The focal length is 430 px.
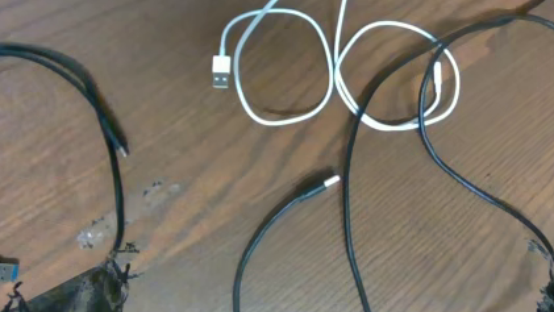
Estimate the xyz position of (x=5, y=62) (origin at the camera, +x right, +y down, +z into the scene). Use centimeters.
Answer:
(-21.1, -7.3, 35.7)

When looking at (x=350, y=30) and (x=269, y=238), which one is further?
(x=350, y=30)

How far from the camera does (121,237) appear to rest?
33.0 cm

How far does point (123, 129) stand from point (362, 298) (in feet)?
0.74

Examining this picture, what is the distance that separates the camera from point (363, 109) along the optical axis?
0.35 m

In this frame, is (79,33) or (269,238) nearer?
(269,238)

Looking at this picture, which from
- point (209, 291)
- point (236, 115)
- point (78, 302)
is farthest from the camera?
point (236, 115)

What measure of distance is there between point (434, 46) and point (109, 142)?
27.9 centimetres

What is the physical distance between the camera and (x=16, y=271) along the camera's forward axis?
0.33 m

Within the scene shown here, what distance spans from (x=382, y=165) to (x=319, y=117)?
6.4cm

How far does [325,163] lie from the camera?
1.117ft

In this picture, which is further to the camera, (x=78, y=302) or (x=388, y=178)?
(x=388, y=178)

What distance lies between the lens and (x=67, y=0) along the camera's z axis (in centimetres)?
36.8

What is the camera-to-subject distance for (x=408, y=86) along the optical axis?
0.35 meters

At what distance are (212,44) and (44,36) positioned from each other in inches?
5.22

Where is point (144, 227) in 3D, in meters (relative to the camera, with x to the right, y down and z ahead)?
(-0.098, 0.053, 0.332)

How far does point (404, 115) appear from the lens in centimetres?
34.8

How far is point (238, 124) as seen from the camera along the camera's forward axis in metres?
0.35

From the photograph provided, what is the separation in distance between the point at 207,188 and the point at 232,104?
0.07 metres

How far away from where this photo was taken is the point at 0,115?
1.144 feet

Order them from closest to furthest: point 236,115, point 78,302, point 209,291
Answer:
point 78,302 < point 209,291 < point 236,115

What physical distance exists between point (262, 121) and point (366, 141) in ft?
0.28

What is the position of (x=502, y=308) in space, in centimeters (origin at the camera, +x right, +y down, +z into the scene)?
(17.8, 12.1, 31.8)
